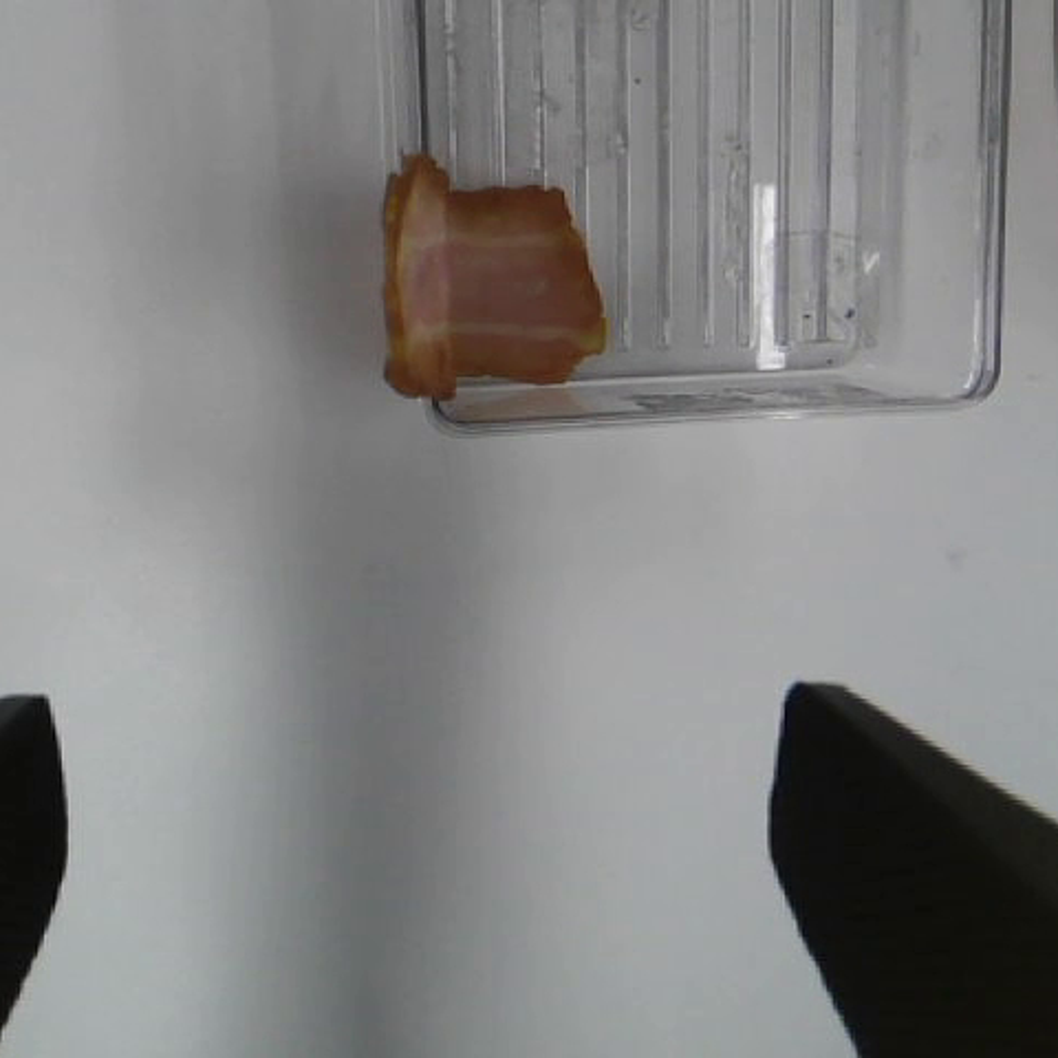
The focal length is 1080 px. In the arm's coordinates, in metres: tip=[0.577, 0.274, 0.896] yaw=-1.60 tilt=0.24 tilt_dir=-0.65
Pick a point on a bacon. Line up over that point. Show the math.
Bacon: at (488, 289)
Where the gripper would land: (315, 494)
Offset right in the picture ≈ 0.043 m
Offset up in the picture ≈ 0.053 m
Picture right, in the arm's axes = (cos(yaw), sin(yaw)) = (cos(-1.60), sin(-1.60)) = (-0.029, -1.000)
Picture up, in the arm's axes = (-sin(yaw), cos(yaw)) = (1.000, -0.029)
Move = offset right * picture right + offset up * picture up = 0.043 * (-0.029, -1.000) + 0.053 * (1.000, -0.029) = (0.052, -0.045) m
New position = tip + move = (0.577, 0.274) + (0.052, -0.045) = (0.629, 0.229) m
Length of the move = sqrt(0.052^2 + (-0.045)^2) = 0.069 m
Lined up before the move (within 0.02 m)? 0.069 >= 0.02, so no
